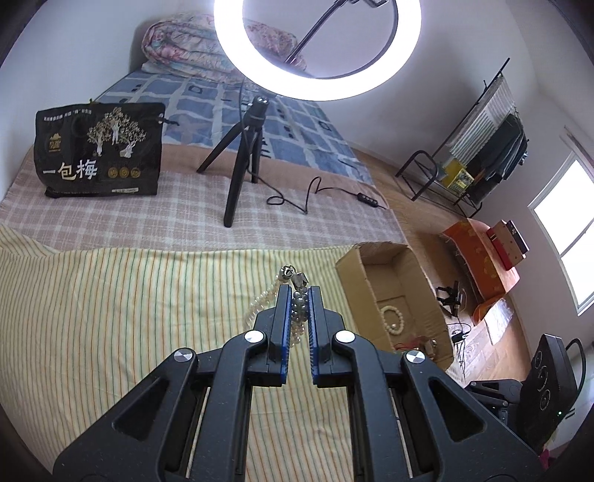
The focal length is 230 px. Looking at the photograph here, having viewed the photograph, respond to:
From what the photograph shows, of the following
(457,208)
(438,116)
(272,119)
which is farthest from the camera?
(457,208)

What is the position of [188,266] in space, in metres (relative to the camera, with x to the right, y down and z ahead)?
(-0.145, 0.043, 0.278)

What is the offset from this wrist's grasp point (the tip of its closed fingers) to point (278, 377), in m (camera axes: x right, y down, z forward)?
(-0.006, 0.013, -0.065)

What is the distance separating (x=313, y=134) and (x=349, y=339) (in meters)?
0.848

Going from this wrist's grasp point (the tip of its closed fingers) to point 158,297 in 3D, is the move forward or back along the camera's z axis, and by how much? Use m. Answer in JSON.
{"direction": "forward", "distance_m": 0.102}

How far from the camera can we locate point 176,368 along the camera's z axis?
0.057 metres

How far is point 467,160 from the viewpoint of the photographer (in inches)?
65.35

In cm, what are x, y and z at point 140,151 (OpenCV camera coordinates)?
(-22.7, -11.9, 25.6)

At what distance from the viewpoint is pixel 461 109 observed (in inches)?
62.76

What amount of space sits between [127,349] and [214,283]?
0.146 m

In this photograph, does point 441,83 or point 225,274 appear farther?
point 441,83

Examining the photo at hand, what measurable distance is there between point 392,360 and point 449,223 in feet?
7.990

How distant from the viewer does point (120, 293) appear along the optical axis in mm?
207

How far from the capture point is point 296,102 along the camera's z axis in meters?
1.032

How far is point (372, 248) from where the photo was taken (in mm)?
397

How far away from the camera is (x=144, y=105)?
21.8 cm

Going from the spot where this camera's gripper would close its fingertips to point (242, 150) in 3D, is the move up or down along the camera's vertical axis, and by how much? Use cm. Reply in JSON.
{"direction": "up", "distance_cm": 15.7}

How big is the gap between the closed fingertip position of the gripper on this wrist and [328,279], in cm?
25.4

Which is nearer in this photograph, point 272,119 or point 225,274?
point 225,274

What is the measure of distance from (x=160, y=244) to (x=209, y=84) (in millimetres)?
809

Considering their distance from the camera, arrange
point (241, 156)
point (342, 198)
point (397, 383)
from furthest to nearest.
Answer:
point (342, 198) → point (241, 156) → point (397, 383)

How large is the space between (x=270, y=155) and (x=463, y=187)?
7.334 feet

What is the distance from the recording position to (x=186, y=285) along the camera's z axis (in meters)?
0.260

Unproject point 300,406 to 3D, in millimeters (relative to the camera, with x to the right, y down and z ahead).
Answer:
(4, 213, 223)

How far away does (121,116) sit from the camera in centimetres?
21.0

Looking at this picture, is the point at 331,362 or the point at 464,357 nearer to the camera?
the point at 331,362

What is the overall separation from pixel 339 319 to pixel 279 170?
0.460m
